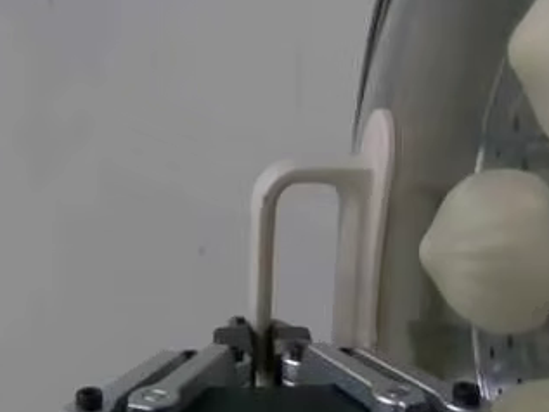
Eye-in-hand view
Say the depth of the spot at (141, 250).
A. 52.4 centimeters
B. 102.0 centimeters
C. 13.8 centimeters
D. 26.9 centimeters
A.
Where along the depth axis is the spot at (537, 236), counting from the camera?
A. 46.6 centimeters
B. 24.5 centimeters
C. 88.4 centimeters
B.
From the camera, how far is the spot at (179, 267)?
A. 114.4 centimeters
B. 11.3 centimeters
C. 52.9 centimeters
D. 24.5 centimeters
C.
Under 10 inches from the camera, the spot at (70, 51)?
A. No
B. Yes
A.
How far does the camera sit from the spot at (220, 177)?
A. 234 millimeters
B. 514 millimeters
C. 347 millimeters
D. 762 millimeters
B.
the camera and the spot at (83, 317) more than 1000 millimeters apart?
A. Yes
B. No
B.
